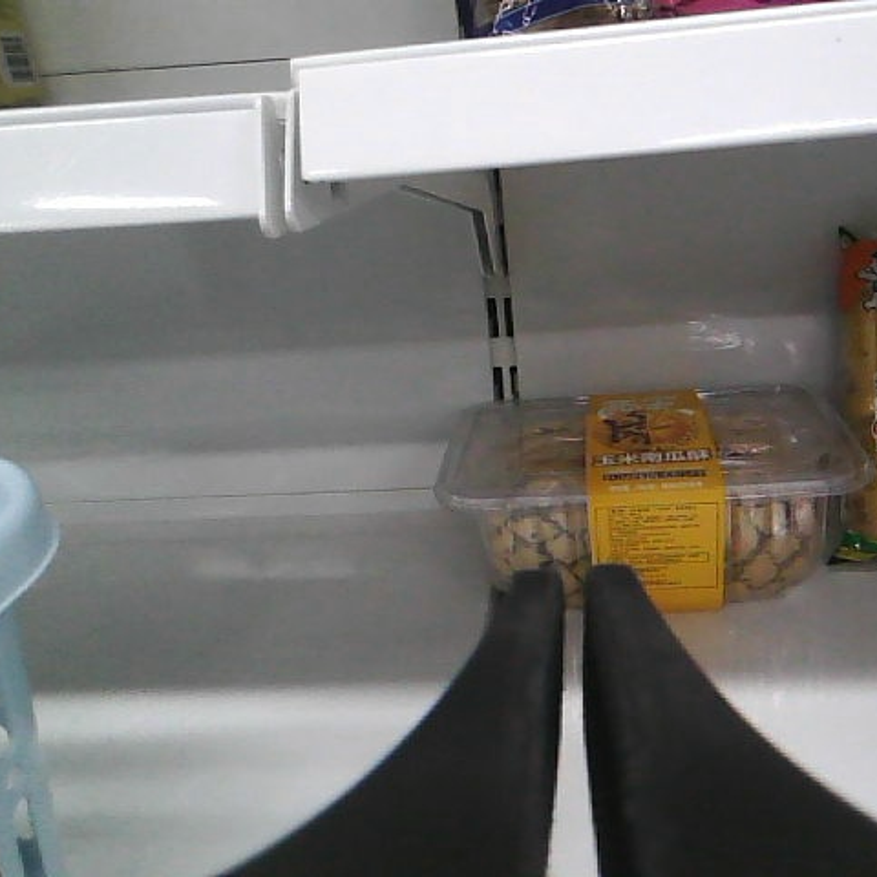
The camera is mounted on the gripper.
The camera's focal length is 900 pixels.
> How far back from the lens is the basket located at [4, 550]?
231 millimeters
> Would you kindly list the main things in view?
White shelves, clear snack box, packaged goods, light blue plastic item, black gripper
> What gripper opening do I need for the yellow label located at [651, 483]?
72 millimeters
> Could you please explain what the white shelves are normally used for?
They are normally used for storing and displaying goods.
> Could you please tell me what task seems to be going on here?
Handling packaged food at a shelf
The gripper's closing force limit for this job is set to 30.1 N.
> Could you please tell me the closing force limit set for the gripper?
30.1 N
